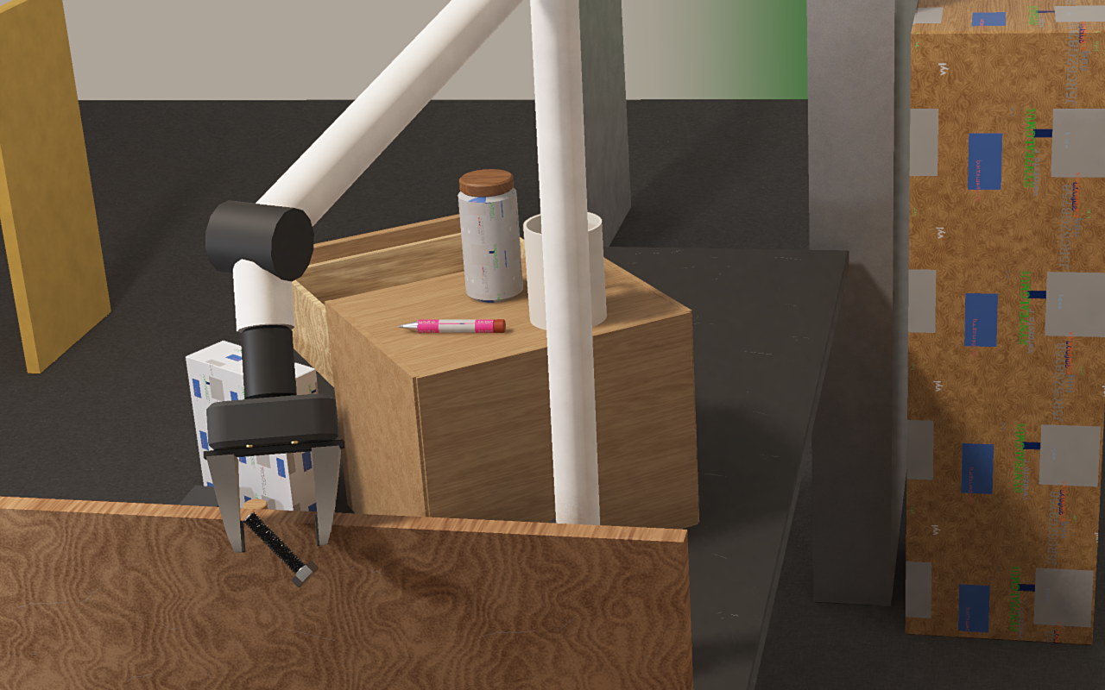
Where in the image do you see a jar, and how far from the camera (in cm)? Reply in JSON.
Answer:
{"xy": [490, 235], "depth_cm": 220.0}

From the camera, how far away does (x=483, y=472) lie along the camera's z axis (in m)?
2.119

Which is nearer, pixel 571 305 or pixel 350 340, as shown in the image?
pixel 571 305

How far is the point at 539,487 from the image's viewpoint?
2.158 meters

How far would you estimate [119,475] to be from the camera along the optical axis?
4054 millimetres

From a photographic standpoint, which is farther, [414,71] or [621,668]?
[414,71]

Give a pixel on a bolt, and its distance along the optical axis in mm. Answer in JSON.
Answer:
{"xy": [281, 550], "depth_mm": 1473}

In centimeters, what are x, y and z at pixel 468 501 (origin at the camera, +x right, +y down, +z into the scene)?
(-9.2, 17.1, 212.2)

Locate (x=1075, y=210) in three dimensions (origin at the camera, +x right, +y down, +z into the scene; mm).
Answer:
(790, -204, 2939)

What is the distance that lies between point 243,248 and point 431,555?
0.276 metres

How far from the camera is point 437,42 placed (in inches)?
63.71

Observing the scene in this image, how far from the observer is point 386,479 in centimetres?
220.8

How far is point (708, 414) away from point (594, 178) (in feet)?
8.127

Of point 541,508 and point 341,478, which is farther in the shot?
point 341,478

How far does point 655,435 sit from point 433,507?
0.275 meters

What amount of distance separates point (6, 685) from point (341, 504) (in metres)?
0.782

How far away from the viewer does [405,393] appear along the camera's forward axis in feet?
6.822

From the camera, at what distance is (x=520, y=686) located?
151.4cm

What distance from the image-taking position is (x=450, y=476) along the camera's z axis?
210.2 centimetres
